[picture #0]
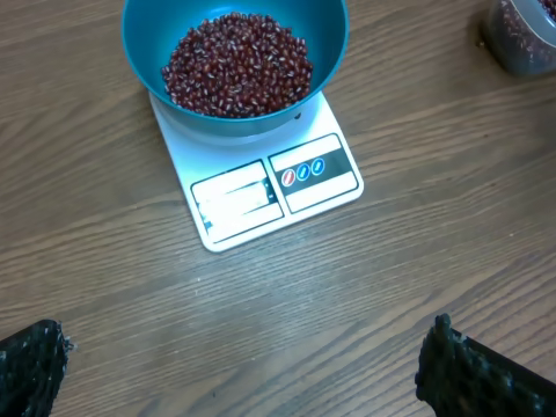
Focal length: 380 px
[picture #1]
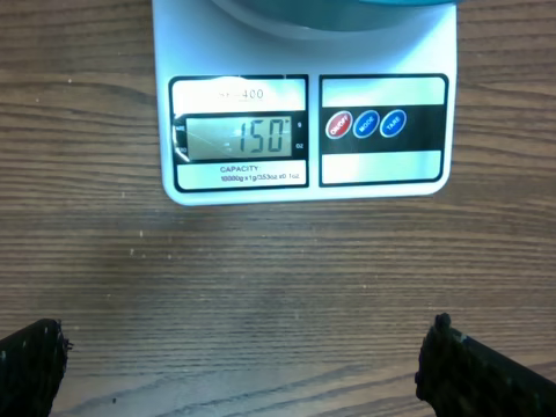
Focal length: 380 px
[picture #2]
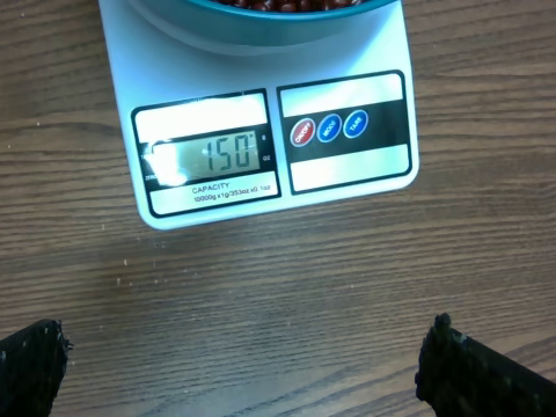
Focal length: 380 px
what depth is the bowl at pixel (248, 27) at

around 120 mm

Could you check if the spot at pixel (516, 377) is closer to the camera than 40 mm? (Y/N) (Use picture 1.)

N

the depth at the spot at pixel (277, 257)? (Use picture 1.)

around 210 mm

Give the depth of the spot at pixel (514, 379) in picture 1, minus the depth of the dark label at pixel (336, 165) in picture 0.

-273 mm

